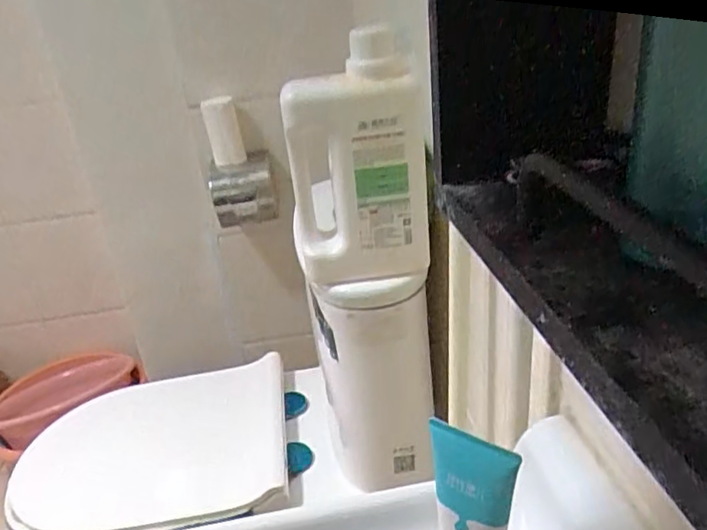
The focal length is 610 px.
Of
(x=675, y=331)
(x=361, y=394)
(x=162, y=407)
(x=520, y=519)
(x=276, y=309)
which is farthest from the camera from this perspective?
(x=276, y=309)

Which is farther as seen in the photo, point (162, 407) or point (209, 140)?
point (209, 140)

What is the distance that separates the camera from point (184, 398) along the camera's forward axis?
117.9 centimetres

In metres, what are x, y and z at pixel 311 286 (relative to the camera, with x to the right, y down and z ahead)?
(-0.054, 0.028, 0.784)

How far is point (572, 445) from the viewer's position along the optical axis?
18.78 inches

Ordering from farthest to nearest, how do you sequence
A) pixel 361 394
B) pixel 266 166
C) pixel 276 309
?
pixel 276 309 > pixel 266 166 > pixel 361 394

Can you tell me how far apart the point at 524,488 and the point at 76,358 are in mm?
1612

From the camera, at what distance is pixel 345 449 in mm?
1047

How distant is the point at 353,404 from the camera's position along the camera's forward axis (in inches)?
36.75

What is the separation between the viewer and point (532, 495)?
484 mm

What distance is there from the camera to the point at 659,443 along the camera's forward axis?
0.579ft

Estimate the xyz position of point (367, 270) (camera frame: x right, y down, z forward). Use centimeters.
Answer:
(1.7, 0.7, 75.7)

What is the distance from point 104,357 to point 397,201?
1.363 meters

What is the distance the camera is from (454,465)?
385 millimetres

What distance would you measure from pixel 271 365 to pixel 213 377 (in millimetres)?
121

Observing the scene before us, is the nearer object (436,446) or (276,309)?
(436,446)

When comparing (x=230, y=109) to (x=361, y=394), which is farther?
(x=230, y=109)

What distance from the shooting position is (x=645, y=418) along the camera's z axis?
0.186m

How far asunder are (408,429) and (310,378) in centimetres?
35.7

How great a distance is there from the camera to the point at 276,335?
5.209 ft

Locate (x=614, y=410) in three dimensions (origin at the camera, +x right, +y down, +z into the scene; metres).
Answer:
(0.083, 0.046, 0.195)

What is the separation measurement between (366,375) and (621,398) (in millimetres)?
697

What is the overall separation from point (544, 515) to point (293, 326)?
1.107 meters
